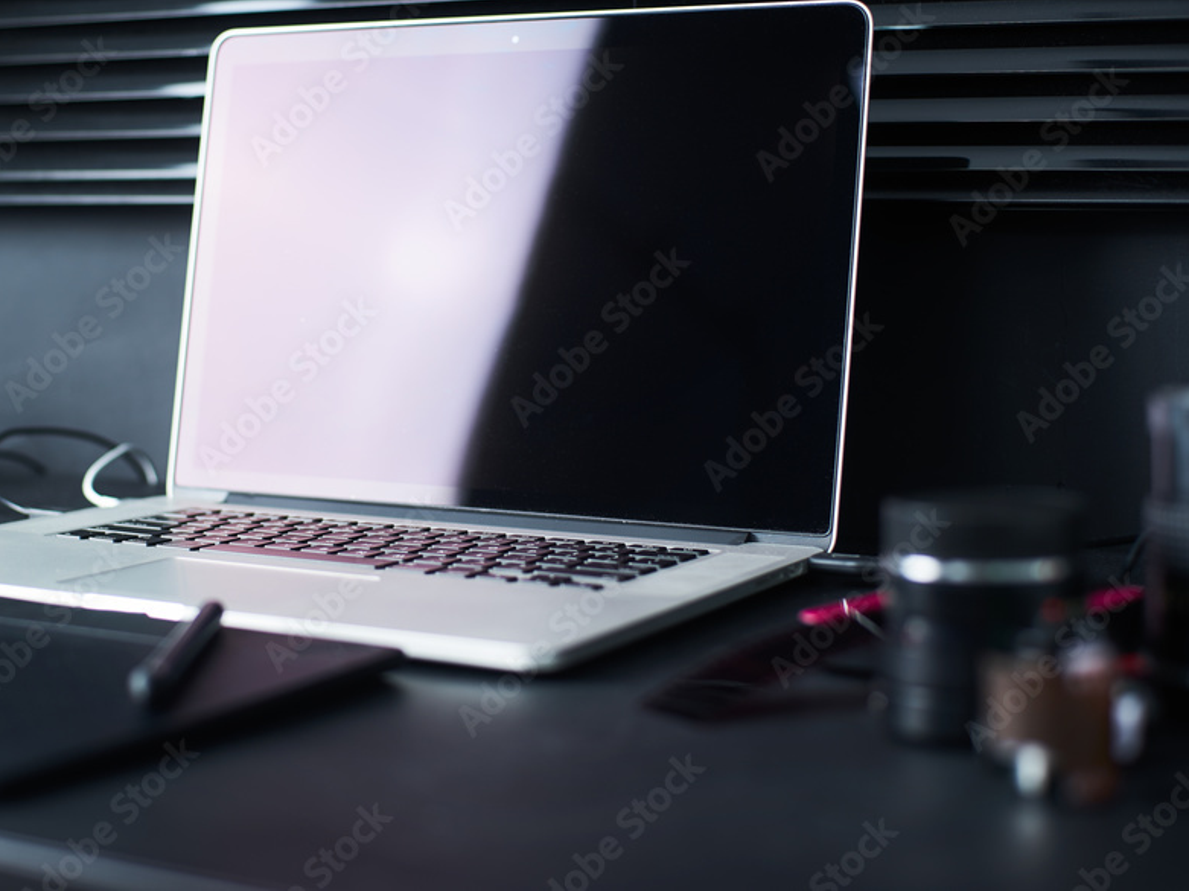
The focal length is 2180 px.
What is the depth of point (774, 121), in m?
0.946
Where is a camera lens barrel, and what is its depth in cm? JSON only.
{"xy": [964, 593], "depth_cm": 68.2}
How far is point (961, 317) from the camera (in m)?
1.042
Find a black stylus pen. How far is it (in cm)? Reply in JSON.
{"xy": [174, 658], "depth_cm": 72.2}
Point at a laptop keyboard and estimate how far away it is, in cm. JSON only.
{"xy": [398, 546], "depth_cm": 92.2}
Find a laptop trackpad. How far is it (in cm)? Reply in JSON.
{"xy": [226, 585], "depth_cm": 85.0}
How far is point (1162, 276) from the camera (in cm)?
100.9
